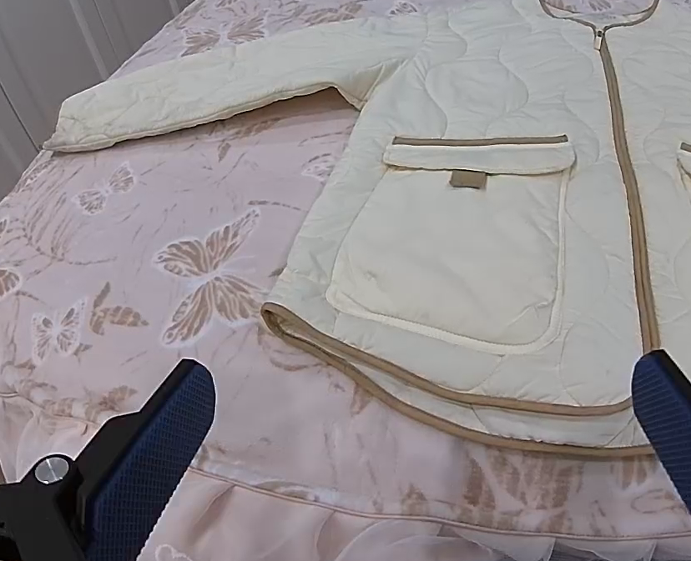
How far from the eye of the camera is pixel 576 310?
30.4 cm

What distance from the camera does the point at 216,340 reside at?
36.3 centimetres

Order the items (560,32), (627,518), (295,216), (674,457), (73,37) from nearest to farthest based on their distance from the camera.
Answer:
(674,457)
(627,518)
(295,216)
(560,32)
(73,37)

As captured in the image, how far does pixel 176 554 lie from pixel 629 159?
1.491 feet

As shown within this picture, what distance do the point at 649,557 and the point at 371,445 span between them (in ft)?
0.607

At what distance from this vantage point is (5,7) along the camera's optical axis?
89.6 centimetres

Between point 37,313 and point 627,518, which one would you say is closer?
point 627,518

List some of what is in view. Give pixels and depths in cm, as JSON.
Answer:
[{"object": "cream quilted jacket", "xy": [587, 201], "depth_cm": 35.8}, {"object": "bed", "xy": [153, 267], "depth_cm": 41.6}]

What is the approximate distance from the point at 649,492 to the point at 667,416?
0.226 metres

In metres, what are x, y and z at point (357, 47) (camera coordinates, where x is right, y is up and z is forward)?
(0.009, 0.260, 0.535)

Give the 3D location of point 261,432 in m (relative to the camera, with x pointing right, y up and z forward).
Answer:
(-0.056, -0.098, 0.320)

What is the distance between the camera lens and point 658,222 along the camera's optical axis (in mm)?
332

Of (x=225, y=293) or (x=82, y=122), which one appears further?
(x=82, y=122)

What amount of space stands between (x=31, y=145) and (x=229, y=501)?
3.882ft

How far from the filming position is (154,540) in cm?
27.9

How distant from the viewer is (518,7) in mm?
564

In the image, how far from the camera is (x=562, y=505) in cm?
26.3

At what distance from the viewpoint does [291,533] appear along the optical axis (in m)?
0.278
